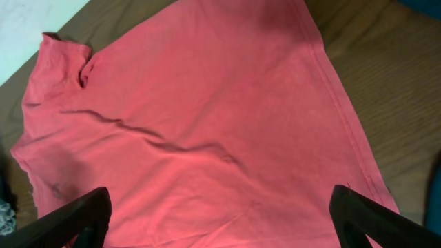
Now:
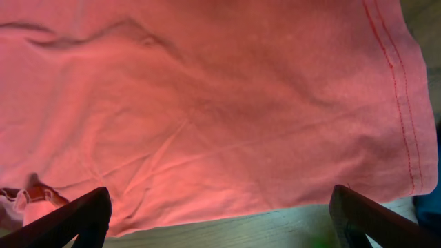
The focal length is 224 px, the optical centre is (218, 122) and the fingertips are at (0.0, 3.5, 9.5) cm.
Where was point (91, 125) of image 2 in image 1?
[167, 202]
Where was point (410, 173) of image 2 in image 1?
out of view
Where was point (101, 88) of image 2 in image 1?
[184, 179]
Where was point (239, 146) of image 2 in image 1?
[277, 239]
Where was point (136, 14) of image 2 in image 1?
[223, 142]
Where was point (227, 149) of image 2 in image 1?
[268, 240]
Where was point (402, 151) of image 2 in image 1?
out of view
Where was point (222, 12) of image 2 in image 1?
[277, 153]
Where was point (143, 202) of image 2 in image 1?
out of view
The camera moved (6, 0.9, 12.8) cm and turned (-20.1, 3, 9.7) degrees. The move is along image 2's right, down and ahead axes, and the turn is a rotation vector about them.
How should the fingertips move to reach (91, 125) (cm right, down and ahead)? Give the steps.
Match in image 1: (167, 202)
Lens distortion: small
Without the rotation = (167, 202) rotated by (20.1, -3, -9.7) degrees = (165, 129)
Parallax in x = 165 − 91 = 74 px
Pixels from centre = 165 − 218 = -53 px
Depth = (focal length × move right − pixels from centre × move ahead) ÷ parallax = (224 × 6 − (-53) × 12.8) ÷ 74 = (1344 − (-678.4)) ÷ 74 = 2022.4 ÷ 74 = 27.3 cm
Right of the camera = (x − centre x) × depth ÷ focal length = (91 − 218) × 27.3 ÷ 224 = -15.5 cm
Down from the camera = (y − centre y) × depth ÷ focal length = (125 − 122) × 27.3 ÷ 224 = 0.4 cm
Offset = (right, down, depth) − fingertips = (-15.5, 0.4, 27.3) − (0.0, 3.5, 9.5) = (-15.5, -3.1, 17.8) cm
Between the fingers? no
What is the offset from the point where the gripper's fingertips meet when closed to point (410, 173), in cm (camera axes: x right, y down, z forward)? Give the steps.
Match in image 1: out of view, so can't triangulate
Depth ≈ 17.9 cm
Right of the camera ≈ 15.5 cm
Down from the camera ≈ 4.1 cm
Offset = (right, down, depth) − fingertips = (15.5, 4.1, 17.9) − (0.0, 3.5, 9.5) = (15.5, 0.6, 8.4) cm
Between the fingers? no
